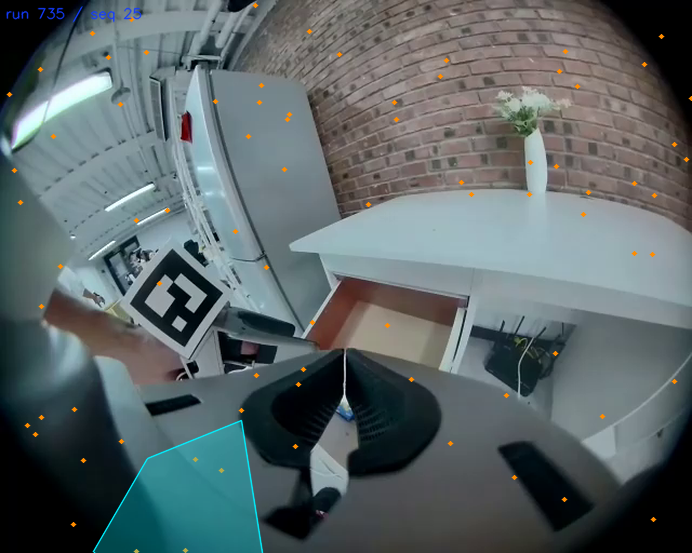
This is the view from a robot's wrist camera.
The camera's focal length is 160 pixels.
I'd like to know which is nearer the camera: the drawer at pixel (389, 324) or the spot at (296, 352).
spot at (296, 352)
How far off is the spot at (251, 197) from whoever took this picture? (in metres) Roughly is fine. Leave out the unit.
0.54
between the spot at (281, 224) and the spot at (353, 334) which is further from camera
spot at (281, 224)
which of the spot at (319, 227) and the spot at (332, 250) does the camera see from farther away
spot at (319, 227)
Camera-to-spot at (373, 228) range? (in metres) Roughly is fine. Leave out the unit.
0.29
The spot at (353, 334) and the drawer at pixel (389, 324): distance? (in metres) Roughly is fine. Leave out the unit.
0.10
